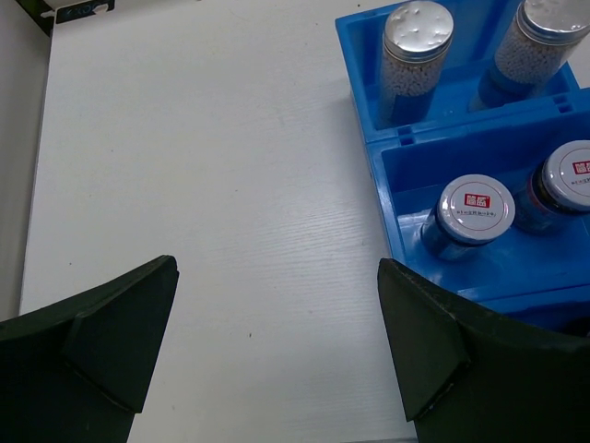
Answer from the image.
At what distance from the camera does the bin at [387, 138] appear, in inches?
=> 12.9 inches
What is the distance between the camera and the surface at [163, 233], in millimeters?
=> 466 millimeters
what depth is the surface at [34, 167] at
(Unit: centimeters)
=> 57.8 centimeters
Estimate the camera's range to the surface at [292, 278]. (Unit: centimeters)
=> 42.1 centimeters
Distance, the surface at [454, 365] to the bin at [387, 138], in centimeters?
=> 27.7 centimeters
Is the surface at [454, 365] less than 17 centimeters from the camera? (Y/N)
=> Y
